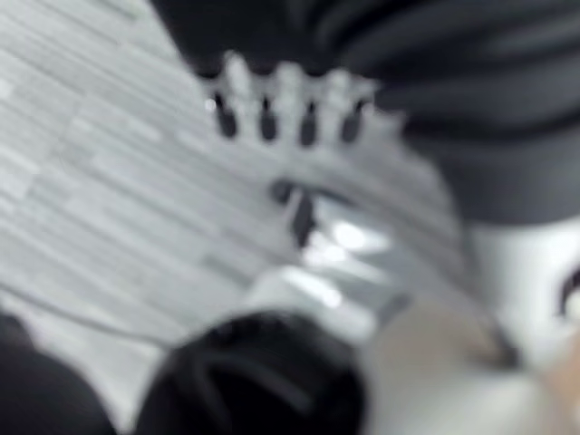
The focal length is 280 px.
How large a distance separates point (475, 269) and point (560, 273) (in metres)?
0.044

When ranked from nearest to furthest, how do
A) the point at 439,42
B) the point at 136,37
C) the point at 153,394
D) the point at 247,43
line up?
the point at 439,42 < the point at 247,43 < the point at 153,394 < the point at 136,37

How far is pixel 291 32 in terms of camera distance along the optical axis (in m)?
0.120

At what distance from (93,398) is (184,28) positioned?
6.89 inches

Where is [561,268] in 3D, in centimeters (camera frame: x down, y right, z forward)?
(2.0, 15.4, 16.5)

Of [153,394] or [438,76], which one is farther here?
[153,394]

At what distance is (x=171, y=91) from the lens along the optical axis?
0.569 meters

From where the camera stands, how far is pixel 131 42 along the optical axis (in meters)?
0.564

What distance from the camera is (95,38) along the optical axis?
566 millimetres

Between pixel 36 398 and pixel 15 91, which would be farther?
pixel 15 91

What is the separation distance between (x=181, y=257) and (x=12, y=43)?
22.21 inches

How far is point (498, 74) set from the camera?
0.299ft

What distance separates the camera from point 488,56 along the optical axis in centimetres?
8.9

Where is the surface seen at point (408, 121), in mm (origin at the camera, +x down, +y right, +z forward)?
(-51, 51, 130)

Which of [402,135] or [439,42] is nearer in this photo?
[439,42]

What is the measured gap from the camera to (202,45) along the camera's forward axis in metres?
0.139

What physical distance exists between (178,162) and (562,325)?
61.1cm

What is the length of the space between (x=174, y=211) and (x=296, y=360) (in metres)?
0.471

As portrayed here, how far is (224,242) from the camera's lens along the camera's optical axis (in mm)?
587

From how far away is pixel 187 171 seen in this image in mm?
579

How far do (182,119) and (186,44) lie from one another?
48.3cm

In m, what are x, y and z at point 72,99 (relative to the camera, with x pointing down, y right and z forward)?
(-0.273, -0.454, 0.575)

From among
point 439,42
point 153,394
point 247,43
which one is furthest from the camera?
point 153,394
